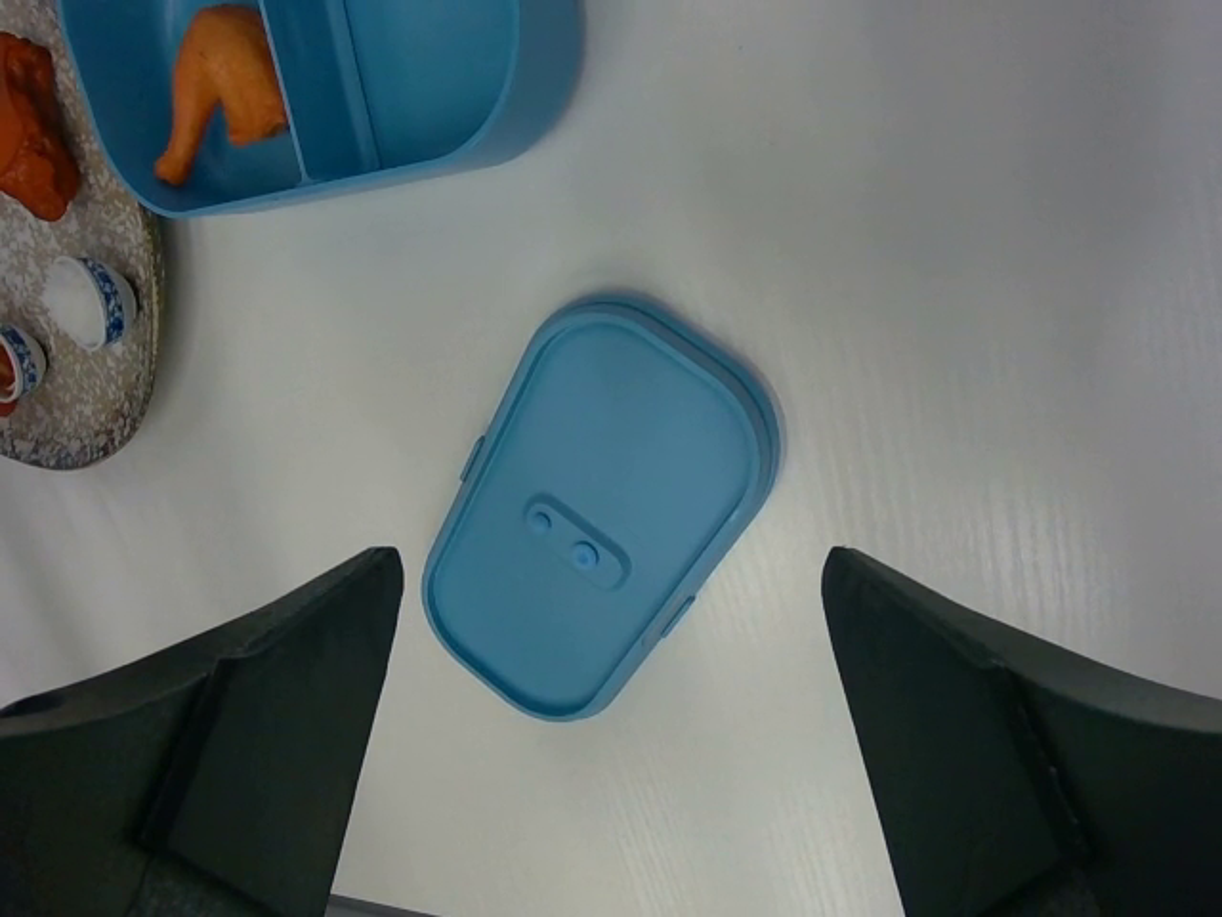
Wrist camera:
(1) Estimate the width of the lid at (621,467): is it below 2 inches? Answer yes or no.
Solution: no
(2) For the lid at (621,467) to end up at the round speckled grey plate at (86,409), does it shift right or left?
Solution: left
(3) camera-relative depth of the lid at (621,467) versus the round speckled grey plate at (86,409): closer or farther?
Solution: closer
